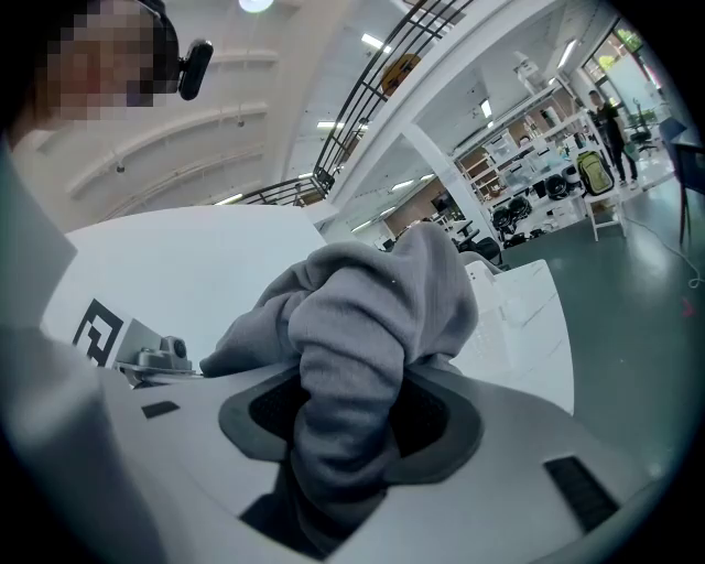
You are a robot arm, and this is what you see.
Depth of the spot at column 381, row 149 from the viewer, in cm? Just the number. 239
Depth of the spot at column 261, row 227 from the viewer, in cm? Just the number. 146
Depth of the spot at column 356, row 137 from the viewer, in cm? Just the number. 282
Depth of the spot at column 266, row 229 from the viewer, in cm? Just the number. 148
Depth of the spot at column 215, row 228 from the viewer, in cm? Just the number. 123
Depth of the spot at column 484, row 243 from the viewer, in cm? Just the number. 159
